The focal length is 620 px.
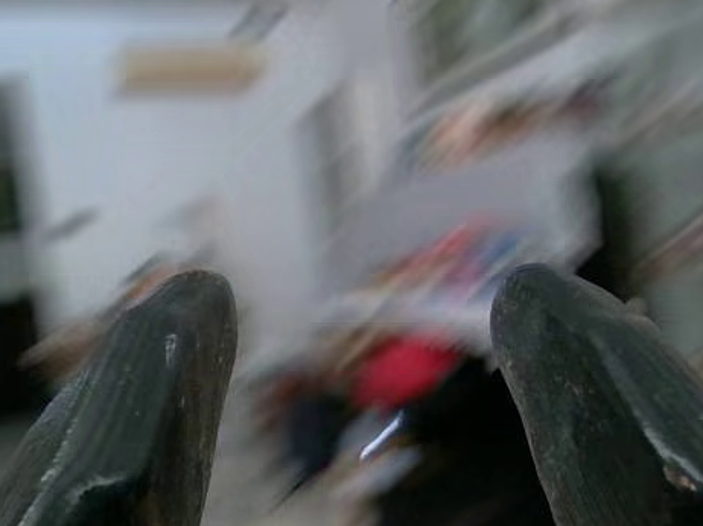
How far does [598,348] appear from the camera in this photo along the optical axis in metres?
0.073

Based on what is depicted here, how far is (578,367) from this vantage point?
7.4 centimetres

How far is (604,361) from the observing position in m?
0.071

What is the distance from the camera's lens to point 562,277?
9.5cm

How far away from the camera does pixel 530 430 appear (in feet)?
0.302

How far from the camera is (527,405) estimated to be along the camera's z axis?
0.092m
